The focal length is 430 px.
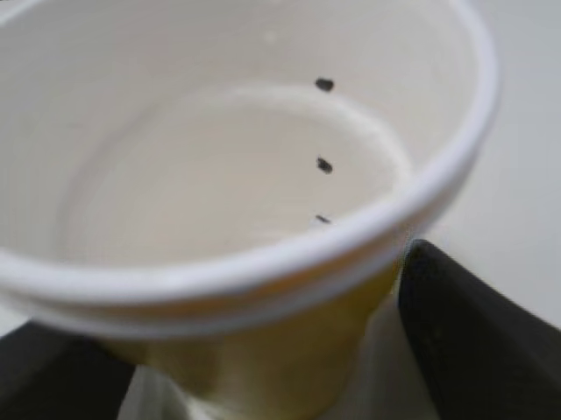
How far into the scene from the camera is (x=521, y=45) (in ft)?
0.644

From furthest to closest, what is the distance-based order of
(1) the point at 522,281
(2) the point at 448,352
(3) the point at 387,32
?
(1) the point at 522,281
(2) the point at 448,352
(3) the point at 387,32

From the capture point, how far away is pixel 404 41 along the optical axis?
67mm

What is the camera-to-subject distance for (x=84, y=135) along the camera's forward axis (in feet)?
0.274

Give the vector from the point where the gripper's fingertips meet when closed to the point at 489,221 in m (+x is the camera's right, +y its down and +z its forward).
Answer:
(0.065, -0.017, 0.012)

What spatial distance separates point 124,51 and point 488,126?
13.4cm

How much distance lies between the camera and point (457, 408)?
92 millimetres

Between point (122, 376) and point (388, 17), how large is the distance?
0.096 meters

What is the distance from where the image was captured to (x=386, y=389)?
10.3 centimetres

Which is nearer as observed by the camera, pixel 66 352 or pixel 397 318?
pixel 66 352

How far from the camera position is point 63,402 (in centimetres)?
7.4

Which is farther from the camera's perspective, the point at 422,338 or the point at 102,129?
the point at 422,338

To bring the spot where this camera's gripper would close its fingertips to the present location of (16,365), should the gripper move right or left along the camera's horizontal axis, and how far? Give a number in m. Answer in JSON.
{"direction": "left", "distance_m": 0.041}

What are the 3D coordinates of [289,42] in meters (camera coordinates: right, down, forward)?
(0.001, -0.030, 0.084)

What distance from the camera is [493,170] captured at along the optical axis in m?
0.147

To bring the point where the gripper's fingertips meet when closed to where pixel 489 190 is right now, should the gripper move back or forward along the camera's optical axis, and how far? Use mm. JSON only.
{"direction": "forward", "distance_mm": 20}

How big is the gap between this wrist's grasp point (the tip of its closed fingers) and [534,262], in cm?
7.3

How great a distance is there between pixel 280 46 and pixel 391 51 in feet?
0.079

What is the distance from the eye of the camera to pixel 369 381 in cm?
10.4

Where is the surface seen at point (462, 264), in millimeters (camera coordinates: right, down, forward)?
(51, 20, 124)

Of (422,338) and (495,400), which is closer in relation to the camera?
(495,400)

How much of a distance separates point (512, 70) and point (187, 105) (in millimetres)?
153

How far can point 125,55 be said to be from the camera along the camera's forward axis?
0.081 meters

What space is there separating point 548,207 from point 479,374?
0.249 feet

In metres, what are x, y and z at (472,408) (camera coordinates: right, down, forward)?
(0.037, 0.042, 0.085)

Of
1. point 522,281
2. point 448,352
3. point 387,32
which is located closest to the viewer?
point 387,32
